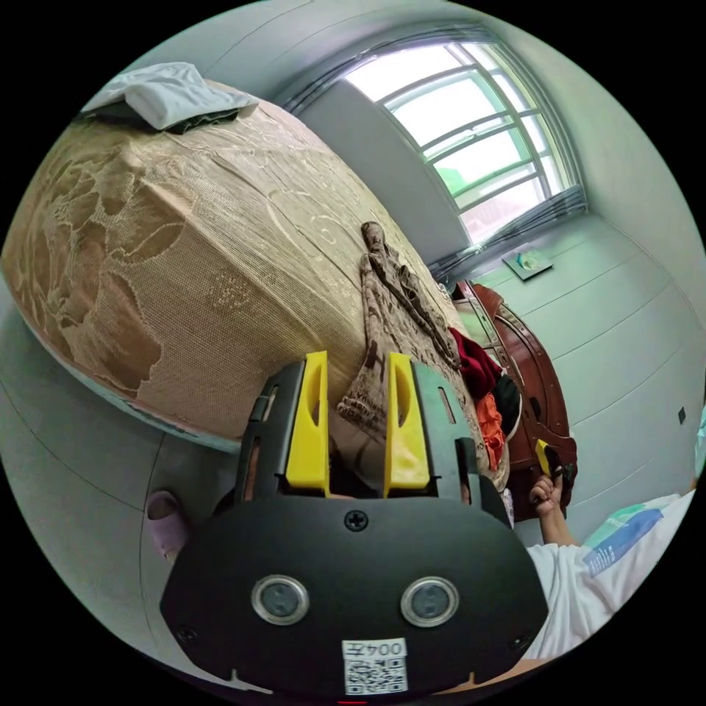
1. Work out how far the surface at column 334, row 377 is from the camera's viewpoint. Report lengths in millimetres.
207 mm
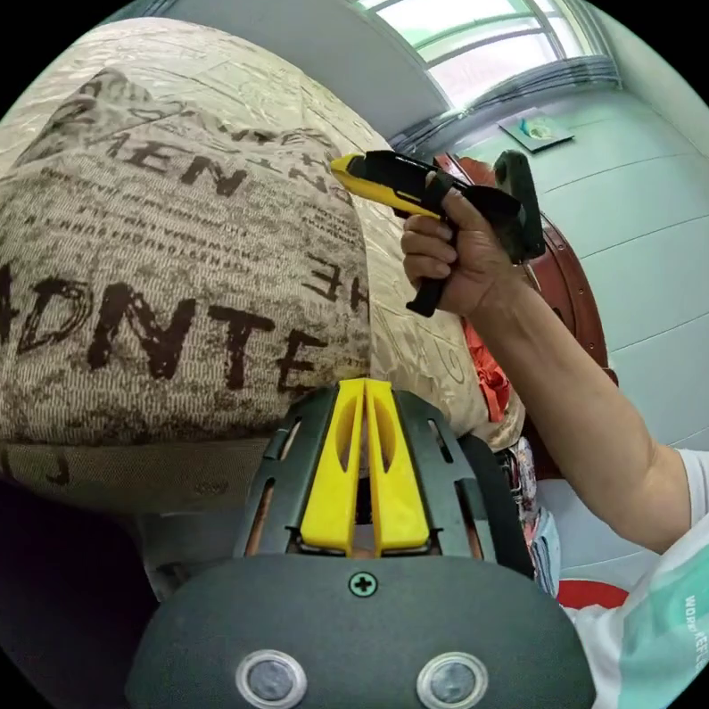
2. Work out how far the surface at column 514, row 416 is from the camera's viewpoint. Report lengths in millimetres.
871 mm
